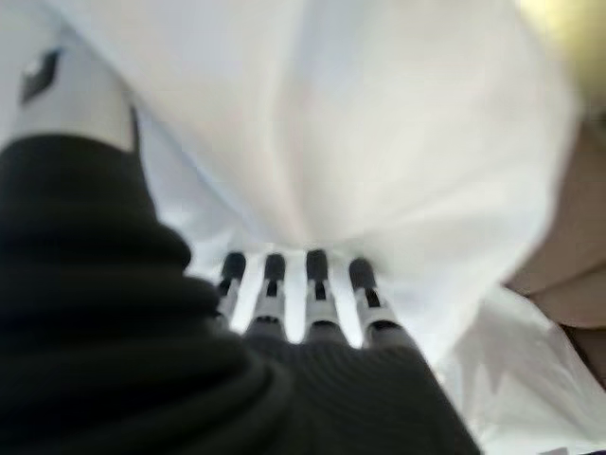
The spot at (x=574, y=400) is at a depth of 39.5 cm.
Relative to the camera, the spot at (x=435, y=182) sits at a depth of 13.1 cm.
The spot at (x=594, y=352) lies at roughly 45.0 cm from the camera.
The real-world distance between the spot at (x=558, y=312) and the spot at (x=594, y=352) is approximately 10.3 cm.
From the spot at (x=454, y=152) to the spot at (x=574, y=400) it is 49.2 cm.
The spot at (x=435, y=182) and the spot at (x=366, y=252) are 4.2 cm apart.
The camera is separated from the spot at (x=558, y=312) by 42.9 cm.
